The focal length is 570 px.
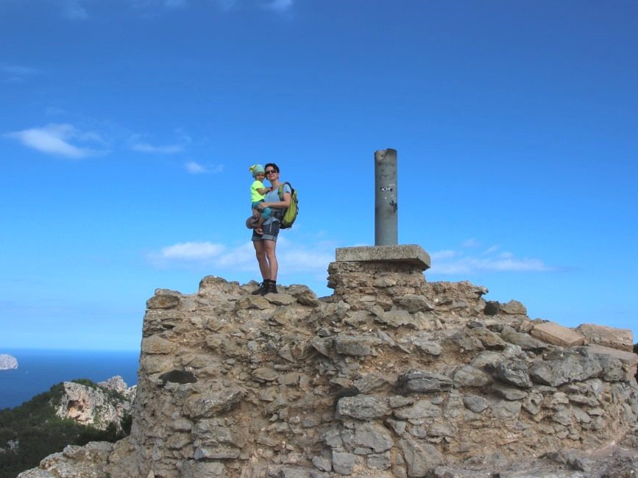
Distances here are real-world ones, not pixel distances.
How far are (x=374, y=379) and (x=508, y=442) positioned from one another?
1804 mm

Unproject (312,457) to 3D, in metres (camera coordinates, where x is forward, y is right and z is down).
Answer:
(7.34, -0.08, 2.80)

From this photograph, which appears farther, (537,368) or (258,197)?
(258,197)

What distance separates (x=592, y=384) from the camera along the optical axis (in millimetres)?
7462

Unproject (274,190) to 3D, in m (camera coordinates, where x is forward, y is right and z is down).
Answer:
(10.45, -0.80, -0.89)

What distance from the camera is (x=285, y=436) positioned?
776 cm

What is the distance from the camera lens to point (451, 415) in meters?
7.06

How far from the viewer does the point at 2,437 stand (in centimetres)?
3527

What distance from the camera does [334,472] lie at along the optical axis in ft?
22.9

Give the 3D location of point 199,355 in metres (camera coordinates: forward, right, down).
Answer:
(8.86, -1.84, 1.80)

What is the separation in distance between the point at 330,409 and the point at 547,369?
2888 millimetres

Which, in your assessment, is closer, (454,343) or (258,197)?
(454,343)

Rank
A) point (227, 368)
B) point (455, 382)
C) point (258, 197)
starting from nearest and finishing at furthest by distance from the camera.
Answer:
point (455, 382) → point (227, 368) → point (258, 197)

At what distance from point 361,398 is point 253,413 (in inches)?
70.7

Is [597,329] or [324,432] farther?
[597,329]

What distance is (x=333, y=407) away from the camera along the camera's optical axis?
758cm

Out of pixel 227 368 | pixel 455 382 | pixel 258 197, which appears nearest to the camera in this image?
pixel 455 382

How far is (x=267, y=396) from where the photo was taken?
8118 mm

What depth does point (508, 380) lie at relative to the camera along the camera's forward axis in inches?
283

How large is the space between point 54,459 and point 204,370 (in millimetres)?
2850

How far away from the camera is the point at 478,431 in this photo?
23.0 ft

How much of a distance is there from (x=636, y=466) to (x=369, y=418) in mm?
3041

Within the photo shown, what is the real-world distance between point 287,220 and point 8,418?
3749 cm
